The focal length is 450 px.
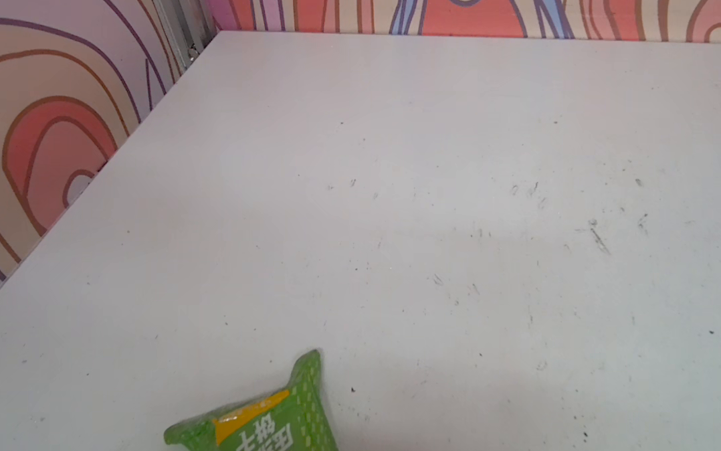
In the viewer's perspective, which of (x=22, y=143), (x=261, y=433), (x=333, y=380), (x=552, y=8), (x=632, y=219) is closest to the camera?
(x=261, y=433)

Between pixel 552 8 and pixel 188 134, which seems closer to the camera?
pixel 188 134

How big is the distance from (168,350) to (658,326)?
0.221m

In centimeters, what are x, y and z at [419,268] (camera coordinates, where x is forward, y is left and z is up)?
(22.6, -3.0, -2.1)

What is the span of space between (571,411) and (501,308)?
0.050 meters

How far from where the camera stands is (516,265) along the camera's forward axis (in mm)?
222

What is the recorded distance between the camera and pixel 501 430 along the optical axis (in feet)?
0.554

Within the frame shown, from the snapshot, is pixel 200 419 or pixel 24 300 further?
pixel 24 300

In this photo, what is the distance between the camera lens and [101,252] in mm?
254

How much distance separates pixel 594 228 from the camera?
0.233 metres

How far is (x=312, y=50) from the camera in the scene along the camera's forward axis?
391 mm

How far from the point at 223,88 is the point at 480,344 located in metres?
0.274

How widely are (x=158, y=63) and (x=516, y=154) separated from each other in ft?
1.155

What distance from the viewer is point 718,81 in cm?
31.1

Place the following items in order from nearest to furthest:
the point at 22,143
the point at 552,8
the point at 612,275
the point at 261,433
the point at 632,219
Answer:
the point at 261,433, the point at 612,275, the point at 632,219, the point at 22,143, the point at 552,8

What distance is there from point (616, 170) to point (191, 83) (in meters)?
0.315

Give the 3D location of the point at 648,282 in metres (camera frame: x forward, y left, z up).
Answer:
(0.208, -0.137, -0.026)

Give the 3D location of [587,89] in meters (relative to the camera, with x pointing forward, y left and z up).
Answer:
(0.318, -0.161, 0.089)

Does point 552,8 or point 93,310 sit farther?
point 552,8

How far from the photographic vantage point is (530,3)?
394 millimetres

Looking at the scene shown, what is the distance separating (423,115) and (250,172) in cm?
12.3

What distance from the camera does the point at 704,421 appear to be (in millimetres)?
164

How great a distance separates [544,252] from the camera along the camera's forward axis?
22.5 cm
